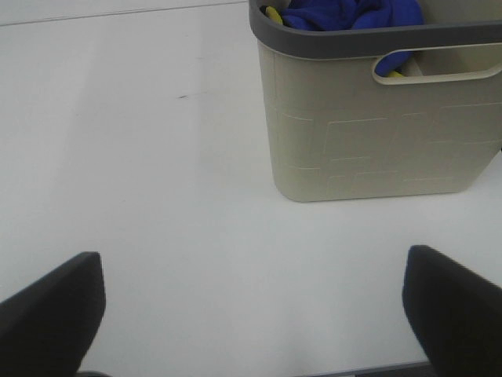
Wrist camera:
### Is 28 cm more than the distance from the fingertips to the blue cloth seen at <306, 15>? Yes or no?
no

